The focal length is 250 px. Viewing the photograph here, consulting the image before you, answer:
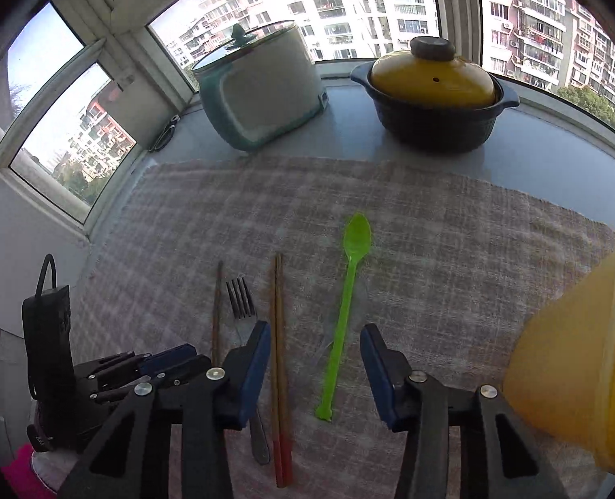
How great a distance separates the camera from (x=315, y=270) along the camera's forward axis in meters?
0.23

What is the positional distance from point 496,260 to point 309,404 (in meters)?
0.20

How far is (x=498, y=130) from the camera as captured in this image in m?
0.23

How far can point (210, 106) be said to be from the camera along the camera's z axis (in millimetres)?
250

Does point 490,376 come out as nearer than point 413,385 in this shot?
No

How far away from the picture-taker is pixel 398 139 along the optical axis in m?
0.27

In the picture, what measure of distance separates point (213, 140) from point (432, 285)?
17.09 inches

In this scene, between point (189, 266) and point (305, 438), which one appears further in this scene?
point (189, 266)

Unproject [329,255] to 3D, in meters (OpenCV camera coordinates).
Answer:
(0.021, 0.006, 0.230)

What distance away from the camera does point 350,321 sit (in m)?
0.20

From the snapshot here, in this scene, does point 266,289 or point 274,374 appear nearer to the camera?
point 274,374

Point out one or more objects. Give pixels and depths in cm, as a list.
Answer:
- white-and-teal cooker (261, 90): 26.8 cm
- fork (240, 300): 23.7 cm
- yellow lid (431, 98): 18.0 cm
- green spoon (342, 325): 19.3 cm

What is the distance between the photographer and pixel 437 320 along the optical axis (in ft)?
0.57

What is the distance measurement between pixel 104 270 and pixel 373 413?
0.51 metres

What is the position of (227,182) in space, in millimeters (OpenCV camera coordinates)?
(-113, -95, 330)

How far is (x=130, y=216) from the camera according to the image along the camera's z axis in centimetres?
40.9

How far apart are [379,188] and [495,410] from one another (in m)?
0.23

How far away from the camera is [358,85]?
0.36m
